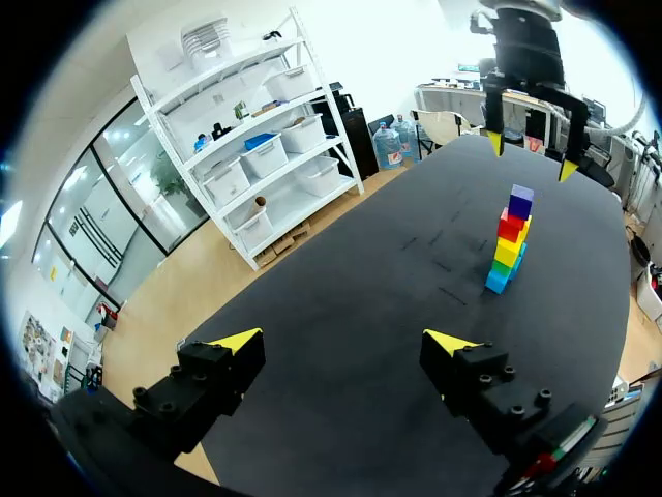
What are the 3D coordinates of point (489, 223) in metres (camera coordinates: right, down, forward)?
(0.297, -0.059, 0.359)

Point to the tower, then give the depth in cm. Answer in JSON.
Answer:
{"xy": [507, 241], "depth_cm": 22.2}

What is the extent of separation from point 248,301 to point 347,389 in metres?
0.27

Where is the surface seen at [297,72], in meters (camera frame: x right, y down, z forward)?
(-0.284, -1.175, 1.043)

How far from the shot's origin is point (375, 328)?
0.30 metres

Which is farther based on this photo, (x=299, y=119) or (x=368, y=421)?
(x=299, y=119)

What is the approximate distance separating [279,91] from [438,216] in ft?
4.52

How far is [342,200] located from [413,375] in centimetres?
179.3

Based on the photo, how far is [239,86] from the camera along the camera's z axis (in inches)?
47.85

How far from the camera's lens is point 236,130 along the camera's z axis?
1120 millimetres

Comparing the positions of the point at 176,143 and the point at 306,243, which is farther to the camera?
the point at 176,143

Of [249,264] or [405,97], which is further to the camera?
[405,97]

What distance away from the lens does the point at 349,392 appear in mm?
247

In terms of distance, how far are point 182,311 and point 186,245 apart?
123.1 centimetres

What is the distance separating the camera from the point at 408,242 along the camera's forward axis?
1.294 ft

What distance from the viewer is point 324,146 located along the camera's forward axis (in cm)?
148.1

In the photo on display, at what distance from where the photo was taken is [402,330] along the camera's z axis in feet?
0.94

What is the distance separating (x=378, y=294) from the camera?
13.40 inches
